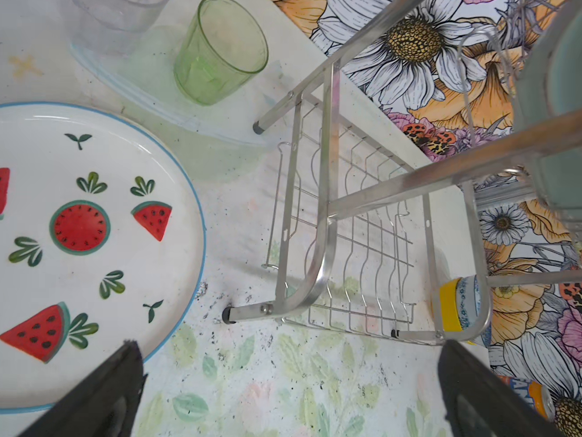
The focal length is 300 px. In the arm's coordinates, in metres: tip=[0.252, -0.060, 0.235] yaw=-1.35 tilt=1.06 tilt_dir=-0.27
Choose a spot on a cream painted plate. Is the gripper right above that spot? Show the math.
Cream painted plate: pixel (39, 223)
Spot straight below the gripper: (116, 343)
Gap right in the picture: about -0.073 m
Gap up in the picture: about 0.079 m
Picture right, in the arm's axes = (cos(yaw), sin(yaw)) = (cos(-1.35), sin(-1.35)) = (0.219, -0.976)
Picture up, in the arm's axes = (-sin(yaw), cos(yaw)) = (0.976, 0.219)
Move = gap right * picture right + gap up * picture up = -0.073 * (0.219, -0.976) + 0.079 * (0.976, 0.219) = (0.061, 0.089) m
Target = tip + move = (0.252, -0.060) + (0.061, 0.089) = (0.313, 0.029) m
Distance to move = sqrt(0.061^2 + 0.089^2) = 0.108 m
Lined up (within 0.02 m)? 0.108 >= 0.02, so no
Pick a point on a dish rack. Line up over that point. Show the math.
Dish rack: pixel (355, 197)
Spot straight below the gripper: (116, 343)
Gap right in the picture: about 0.098 m
Gap up in the picture: about 0.091 m
Picture right, in the arm's axes = (cos(yaw), sin(yaw)) = (cos(-1.35), sin(-1.35)) = (0.219, -0.976)
Picture up, in the arm's axes = (-sin(yaw), cos(yaw)) = (0.976, 0.219)
Move = gap right * picture right + gap up * picture up = 0.098 * (0.219, -0.976) + 0.091 * (0.976, 0.219) = (0.110, -0.076) m
Target = tip + move = (0.252, -0.060) + (0.110, -0.076) = (0.362, -0.136) m
Distance to move = sqrt(0.110^2 + (-0.076)^2) = 0.134 m
Lined up before moving (within 0.02 m)? 0.134 >= 0.02, so no
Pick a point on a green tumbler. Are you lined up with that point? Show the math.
Green tumbler: pixel (218, 57)
Spot straight below the gripper: (116, 343)
Gap right in the picture: about 0.021 m
Gap up in the picture: about 0.234 m
Picture right, in the arm's axes = (cos(yaw), sin(yaw)) = (cos(-1.35), sin(-1.35)) = (0.219, -0.976)
Picture up, in the arm's axes = (-sin(yaw), cos(yaw)) = (0.976, 0.219)
Move = gap right * picture right + gap up * picture up = 0.021 * (0.219, -0.976) + 0.234 * (0.976, 0.219) = (0.233, 0.031) m
Target = tip + move = (0.252, -0.060) + (0.233, 0.031) = (0.485, -0.029) m
Distance to move = sqrt(0.233^2 + 0.031^2) = 0.235 m
Lined up (within 0.02 m)? 0.235 >= 0.02, so no
